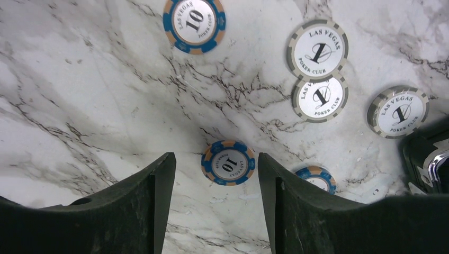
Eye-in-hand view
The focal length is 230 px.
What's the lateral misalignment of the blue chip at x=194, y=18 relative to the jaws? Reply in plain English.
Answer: Should be 1.5 centimetres left.
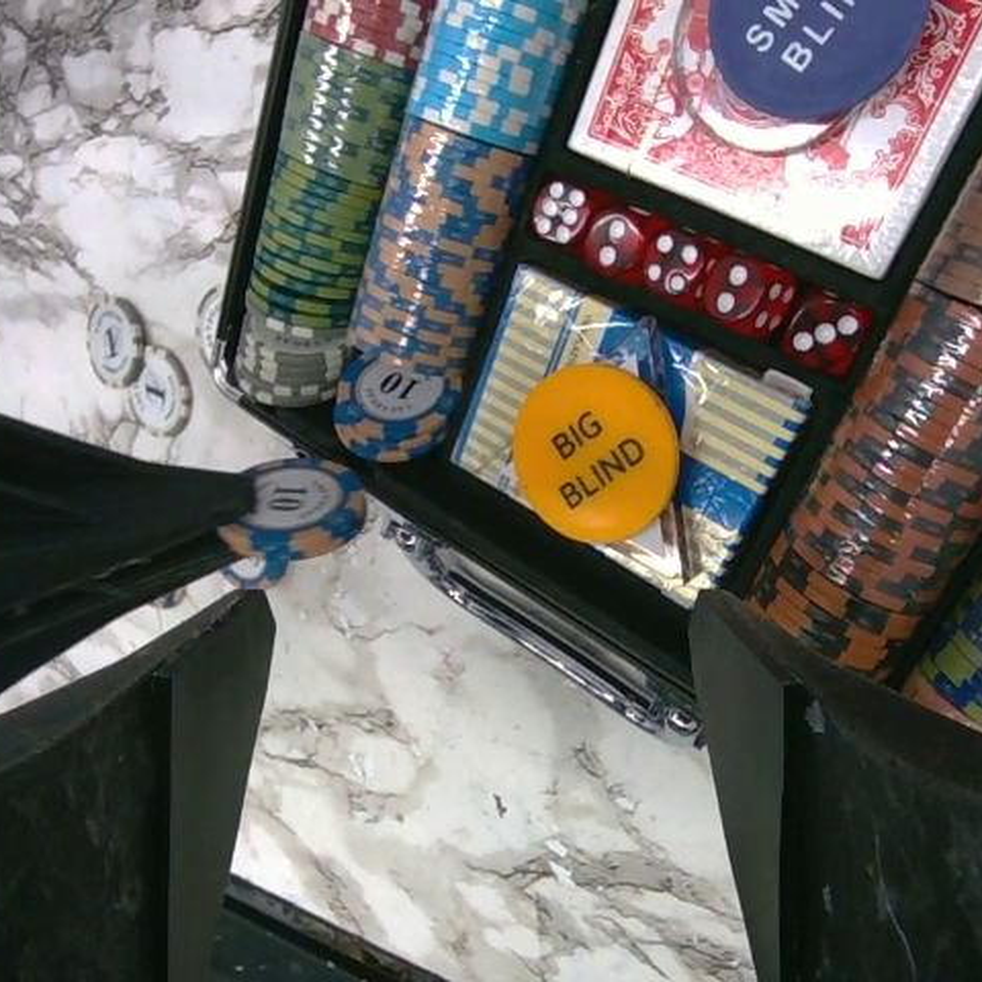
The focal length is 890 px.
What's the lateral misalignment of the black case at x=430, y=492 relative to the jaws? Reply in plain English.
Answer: Should be 2.1 centimetres left.
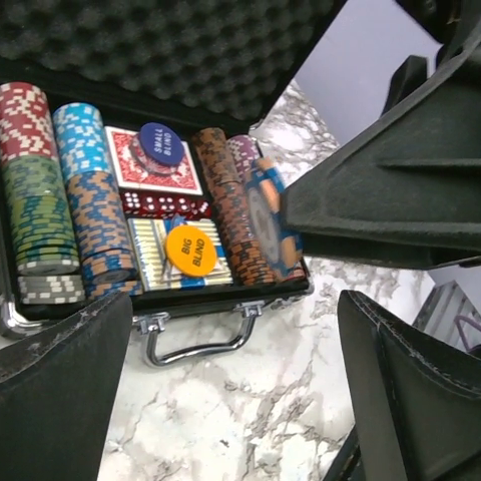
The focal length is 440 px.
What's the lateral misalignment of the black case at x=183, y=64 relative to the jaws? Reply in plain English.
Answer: Should be 6.2 centimetres left.
